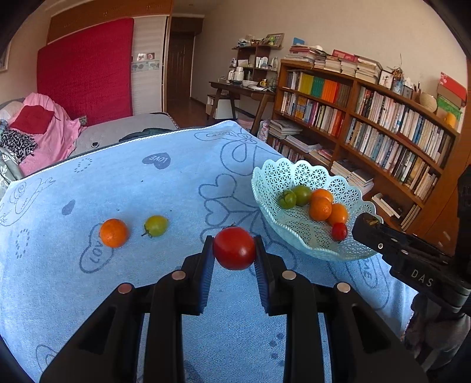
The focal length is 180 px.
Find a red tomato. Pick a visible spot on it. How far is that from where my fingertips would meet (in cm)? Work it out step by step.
Where the fingertips would meet: at (233, 241), depth ≈ 13.1 cm
Red tomato: at (234, 248), depth ≈ 10.5 cm
Forward = object depth − fingertip depth = 10.5 − 13.1 = -2.6 cm
Right of the fingertips ≈ 0.1 cm
Down from the fingertips ≈ -0.3 cm
Total distance = √(forward² + right² + down²) = √((-2.6)² + 0.1² + (-0.3)²) = 2.6 cm
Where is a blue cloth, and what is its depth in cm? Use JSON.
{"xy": [156, 160], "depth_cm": 36.7}
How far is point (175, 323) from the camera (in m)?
0.051
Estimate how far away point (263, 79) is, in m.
1.949
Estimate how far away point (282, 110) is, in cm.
164.8
